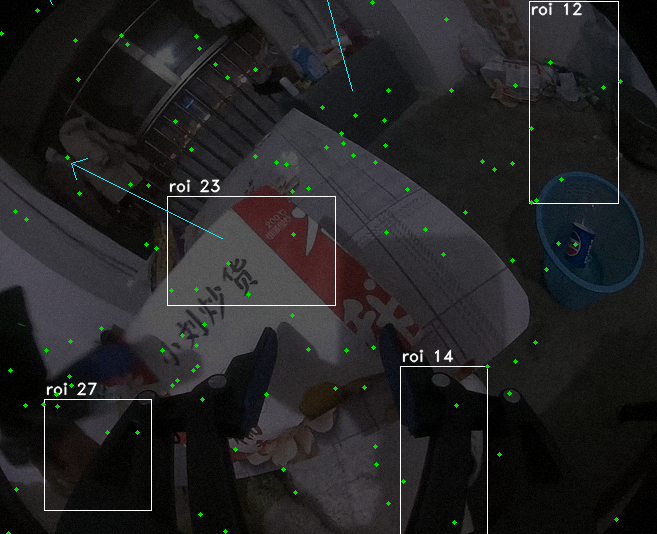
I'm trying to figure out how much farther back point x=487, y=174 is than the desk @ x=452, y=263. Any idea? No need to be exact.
about 494 millimetres
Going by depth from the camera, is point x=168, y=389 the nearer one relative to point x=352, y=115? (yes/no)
yes
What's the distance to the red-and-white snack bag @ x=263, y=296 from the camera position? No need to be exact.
about 123 millimetres
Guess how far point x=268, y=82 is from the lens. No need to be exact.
about 1398 millimetres
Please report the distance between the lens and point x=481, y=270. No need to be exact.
about 137 millimetres
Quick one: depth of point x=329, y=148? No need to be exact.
about 292 millimetres
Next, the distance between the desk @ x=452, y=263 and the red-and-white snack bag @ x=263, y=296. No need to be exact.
about 114 millimetres
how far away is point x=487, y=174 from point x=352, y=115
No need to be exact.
about 636 millimetres
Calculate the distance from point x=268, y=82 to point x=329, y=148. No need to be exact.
about 1678 millimetres
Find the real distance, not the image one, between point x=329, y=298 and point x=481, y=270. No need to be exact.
about 97 millimetres
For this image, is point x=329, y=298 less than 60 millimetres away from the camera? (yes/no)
no
